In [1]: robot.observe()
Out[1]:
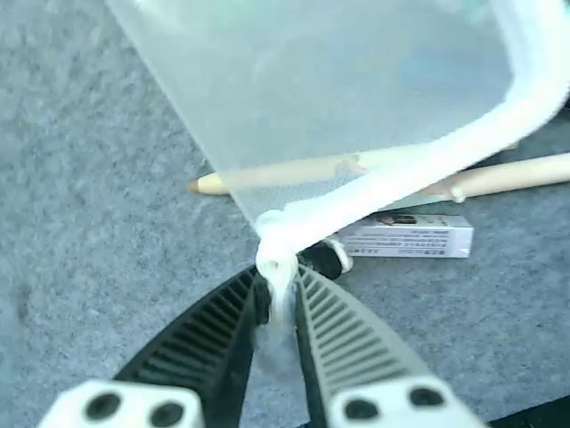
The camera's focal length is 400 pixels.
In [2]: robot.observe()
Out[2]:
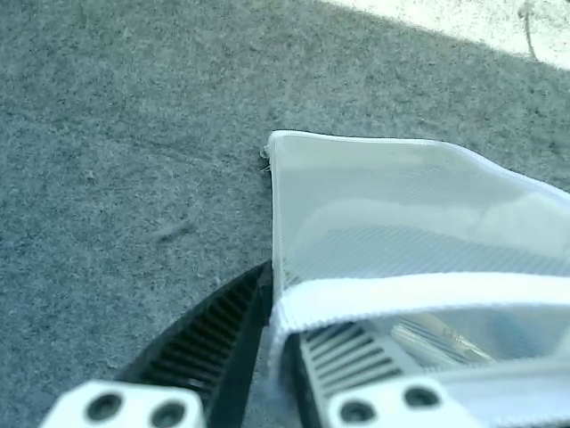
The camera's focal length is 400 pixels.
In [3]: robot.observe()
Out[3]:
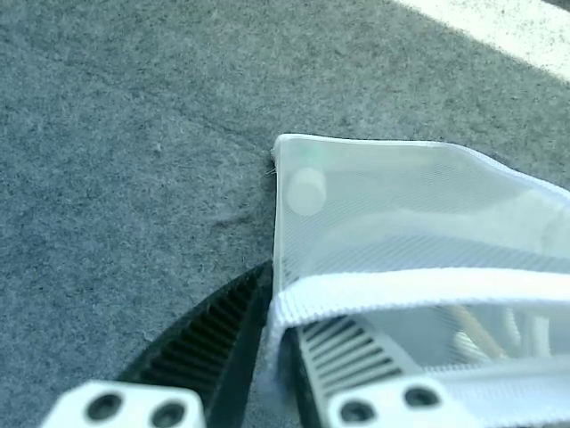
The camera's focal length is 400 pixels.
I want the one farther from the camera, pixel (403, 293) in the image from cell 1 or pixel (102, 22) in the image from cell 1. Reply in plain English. pixel (403, 293) in the image from cell 1
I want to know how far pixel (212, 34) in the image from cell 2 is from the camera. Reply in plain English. The camera is 12.2 inches from pixel (212, 34) in the image from cell 2.
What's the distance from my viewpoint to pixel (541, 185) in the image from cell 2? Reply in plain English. 11.2 inches or so.
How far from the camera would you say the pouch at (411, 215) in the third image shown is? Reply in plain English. 10.4 inches or so.
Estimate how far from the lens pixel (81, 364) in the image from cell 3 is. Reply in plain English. Pixel (81, 364) in the image from cell 3 sits about 10.7 inches away.
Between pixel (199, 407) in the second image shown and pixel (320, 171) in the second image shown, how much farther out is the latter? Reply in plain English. Pixel (320, 171) in the second image shown is 8.1 inches farther back.
